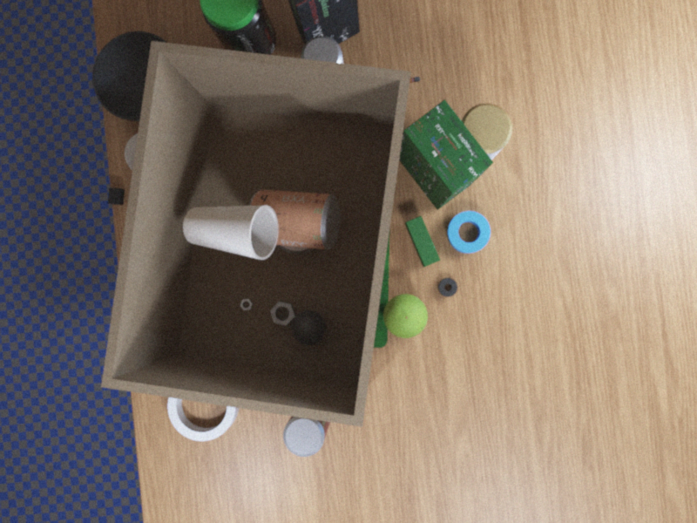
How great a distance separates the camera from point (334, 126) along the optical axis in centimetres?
86.7

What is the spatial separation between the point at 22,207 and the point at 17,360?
483 millimetres

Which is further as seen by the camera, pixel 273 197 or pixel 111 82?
pixel 111 82

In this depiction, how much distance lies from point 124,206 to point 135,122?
130 mm

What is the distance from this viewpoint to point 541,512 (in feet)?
2.757

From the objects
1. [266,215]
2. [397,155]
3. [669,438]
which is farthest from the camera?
[669,438]

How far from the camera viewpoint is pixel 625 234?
84.4cm

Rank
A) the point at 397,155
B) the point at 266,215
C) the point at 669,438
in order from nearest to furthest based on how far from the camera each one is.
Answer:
the point at 397,155 < the point at 266,215 < the point at 669,438

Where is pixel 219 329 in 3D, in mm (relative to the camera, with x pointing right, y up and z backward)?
(-195, -103, -868)

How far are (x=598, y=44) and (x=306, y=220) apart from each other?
514mm

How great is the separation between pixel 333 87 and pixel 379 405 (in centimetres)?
45.8

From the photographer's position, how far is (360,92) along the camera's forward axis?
71.1cm

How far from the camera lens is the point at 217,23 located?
74.4 cm

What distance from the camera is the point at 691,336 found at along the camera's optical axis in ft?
2.741

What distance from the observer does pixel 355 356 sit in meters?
0.857

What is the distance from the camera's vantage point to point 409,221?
833mm

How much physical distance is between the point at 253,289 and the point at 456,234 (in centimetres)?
31.3

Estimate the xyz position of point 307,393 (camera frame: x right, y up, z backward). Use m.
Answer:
(-0.052, -0.165, -0.718)

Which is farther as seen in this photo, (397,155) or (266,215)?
(266,215)

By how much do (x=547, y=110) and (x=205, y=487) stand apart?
0.762 m

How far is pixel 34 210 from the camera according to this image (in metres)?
1.827

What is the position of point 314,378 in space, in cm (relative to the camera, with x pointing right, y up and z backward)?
(-4.9, -16.7, -81.9)
